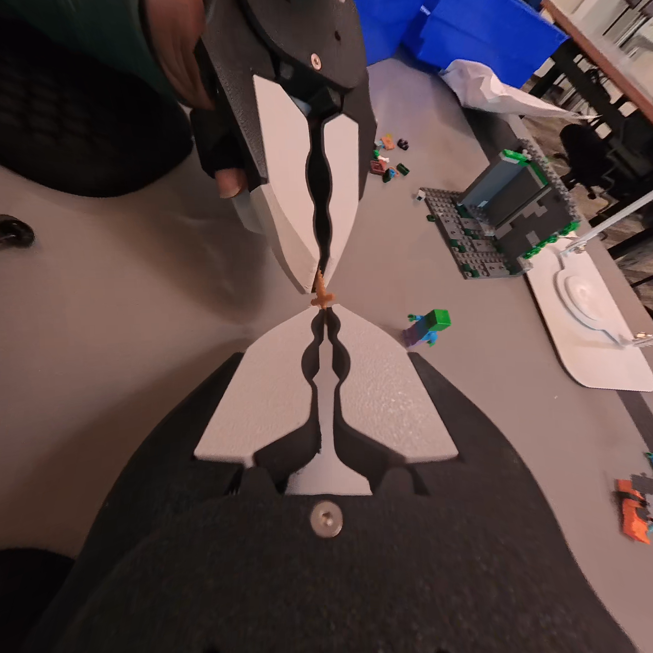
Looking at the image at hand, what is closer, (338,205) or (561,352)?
(338,205)

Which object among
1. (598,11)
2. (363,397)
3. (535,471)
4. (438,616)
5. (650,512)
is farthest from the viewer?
(598,11)

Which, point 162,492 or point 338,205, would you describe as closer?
point 162,492

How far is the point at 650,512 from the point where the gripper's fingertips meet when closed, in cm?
34.7

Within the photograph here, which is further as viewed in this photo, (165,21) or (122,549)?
(165,21)

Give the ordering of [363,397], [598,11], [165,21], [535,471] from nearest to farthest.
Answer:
[363,397] → [165,21] → [535,471] → [598,11]

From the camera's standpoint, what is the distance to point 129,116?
0.20 meters

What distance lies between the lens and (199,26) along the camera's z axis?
12.6 cm

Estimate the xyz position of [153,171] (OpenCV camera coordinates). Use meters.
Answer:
(-0.126, -0.113, 0.200)

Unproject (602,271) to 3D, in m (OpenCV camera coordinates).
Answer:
(0.418, -0.083, 0.415)

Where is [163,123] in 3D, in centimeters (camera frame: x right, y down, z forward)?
(-12.4, -15.4, 20.8)

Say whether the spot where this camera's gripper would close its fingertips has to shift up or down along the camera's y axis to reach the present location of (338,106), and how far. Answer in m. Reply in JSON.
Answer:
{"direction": "up", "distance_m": 0.104}

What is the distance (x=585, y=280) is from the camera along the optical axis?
1.165ft

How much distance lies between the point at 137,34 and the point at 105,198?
0.308 ft

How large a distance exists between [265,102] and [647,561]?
417 millimetres

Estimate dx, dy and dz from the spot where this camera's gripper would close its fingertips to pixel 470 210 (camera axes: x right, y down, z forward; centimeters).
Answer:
(17.5, -13.3, 18.9)

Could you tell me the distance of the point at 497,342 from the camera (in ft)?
0.88

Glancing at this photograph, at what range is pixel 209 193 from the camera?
219 mm

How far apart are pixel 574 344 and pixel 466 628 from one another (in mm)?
370

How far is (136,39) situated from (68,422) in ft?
0.67

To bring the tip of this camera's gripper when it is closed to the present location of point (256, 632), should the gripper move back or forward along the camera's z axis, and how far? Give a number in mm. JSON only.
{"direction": "back", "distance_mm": 106}

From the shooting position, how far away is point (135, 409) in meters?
0.14

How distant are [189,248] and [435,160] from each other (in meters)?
0.35

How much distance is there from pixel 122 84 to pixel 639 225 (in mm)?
4359

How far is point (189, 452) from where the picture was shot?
0.212 feet

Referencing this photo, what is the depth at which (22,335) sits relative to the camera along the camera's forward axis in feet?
0.46

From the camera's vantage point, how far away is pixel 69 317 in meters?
0.15
